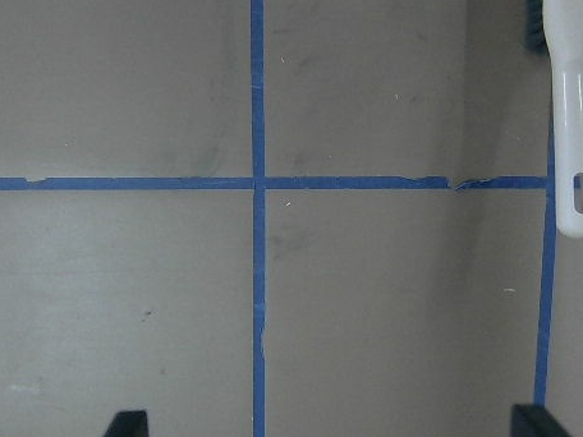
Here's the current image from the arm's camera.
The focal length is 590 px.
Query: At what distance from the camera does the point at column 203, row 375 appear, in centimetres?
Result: 50.5 cm.
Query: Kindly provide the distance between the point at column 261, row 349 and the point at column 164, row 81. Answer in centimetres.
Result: 23.5 cm.
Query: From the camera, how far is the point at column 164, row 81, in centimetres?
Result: 46.8 cm.
